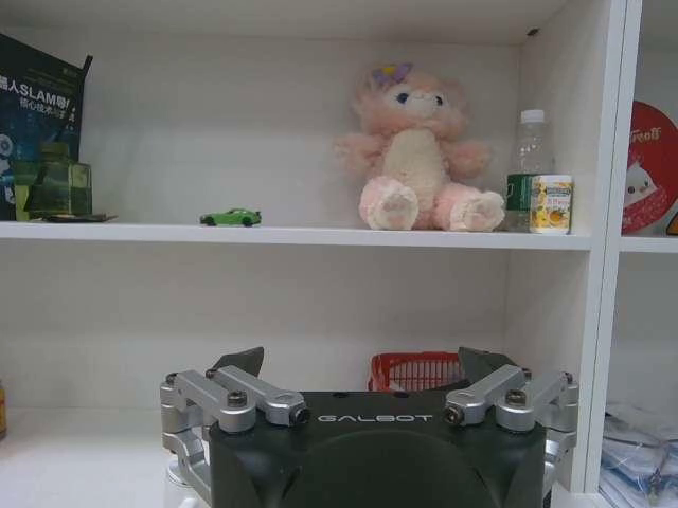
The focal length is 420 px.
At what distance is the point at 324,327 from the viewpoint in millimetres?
765

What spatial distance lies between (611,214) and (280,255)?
506 mm

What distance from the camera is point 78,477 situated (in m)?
0.565

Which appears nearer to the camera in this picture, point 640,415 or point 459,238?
point 459,238

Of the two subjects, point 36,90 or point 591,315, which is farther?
point 36,90

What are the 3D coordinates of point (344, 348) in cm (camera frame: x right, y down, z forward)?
(0.9, 16.4, 77.0)

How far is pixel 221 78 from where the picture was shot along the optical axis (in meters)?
0.717

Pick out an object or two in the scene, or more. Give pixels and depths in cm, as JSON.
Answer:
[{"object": "pink teddy bear", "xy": [415, 148], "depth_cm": 62.2}, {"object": "tiny green toy car", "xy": [230, 217], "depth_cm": 56.1}]

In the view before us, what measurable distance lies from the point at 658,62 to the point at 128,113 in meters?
0.932

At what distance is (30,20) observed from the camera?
0.673 m

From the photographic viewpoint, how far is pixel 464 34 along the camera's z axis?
683 mm

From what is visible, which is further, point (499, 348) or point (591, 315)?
point (499, 348)

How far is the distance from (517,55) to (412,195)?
15.75 inches

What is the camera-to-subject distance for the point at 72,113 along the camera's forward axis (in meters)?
0.685

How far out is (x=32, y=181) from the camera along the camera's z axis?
0.607 meters

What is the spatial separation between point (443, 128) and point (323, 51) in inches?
10.13

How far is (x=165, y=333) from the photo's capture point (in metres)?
0.758

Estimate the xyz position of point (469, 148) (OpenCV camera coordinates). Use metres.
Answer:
(0.200, -0.170, 0.639)
